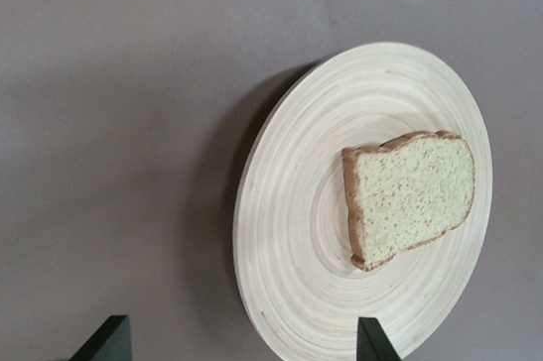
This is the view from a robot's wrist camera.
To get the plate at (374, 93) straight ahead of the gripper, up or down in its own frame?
It's up in the gripper's frame.
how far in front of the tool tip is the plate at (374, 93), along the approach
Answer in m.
0.182 metres or so.
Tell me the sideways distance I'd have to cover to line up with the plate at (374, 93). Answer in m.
0.103 metres to the right, roughly.
